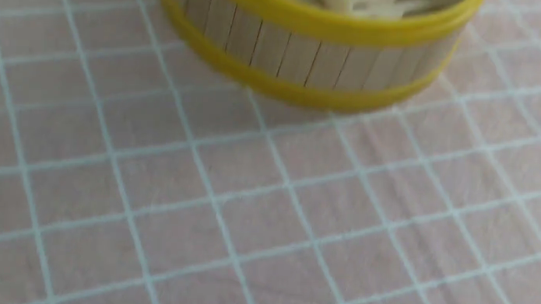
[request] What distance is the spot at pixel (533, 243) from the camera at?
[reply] 46.2 cm
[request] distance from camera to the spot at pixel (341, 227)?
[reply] 42.7 cm
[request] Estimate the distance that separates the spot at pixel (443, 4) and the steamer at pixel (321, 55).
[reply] 13.2 cm
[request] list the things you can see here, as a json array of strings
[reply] ["round steamer-like basket with yellow rims", "pale items inside the basket", "pinkish surface with pale grid lines"]
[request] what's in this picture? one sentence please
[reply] a round basket with yellow rims and beige slatted sides, looking like a bamboo steamer with something pale inside, sits on a pinkish surface with a pale grid pattern.
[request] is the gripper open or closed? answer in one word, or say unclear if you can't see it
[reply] unclear
